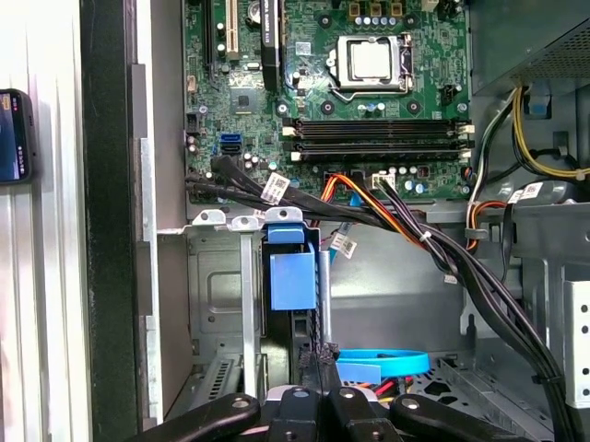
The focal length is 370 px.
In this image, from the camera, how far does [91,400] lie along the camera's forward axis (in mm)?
149

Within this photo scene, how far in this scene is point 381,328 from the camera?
0.33 metres

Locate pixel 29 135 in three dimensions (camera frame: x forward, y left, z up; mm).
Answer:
(306, 223, 77)

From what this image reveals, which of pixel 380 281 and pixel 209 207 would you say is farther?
pixel 380 281

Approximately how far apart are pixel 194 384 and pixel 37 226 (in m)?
0.19

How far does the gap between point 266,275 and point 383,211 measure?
0.402 ft

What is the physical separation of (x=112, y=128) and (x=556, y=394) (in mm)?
259

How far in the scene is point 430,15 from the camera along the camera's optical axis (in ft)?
1.04

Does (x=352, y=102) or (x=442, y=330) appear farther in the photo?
(x=442, y=330)

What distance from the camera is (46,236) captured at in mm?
316

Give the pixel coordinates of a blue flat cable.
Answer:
[383, 365]

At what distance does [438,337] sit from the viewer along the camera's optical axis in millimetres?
335

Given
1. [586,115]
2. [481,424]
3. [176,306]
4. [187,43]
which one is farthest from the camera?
[586,115]

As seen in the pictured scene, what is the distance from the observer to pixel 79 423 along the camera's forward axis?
12.54 inches

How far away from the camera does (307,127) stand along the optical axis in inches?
11.78

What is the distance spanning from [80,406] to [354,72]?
1.234 ft

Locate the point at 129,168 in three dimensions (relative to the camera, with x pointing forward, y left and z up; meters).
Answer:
(0.149, 0.067, 0.023)

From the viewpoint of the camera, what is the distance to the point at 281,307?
6.61 inches
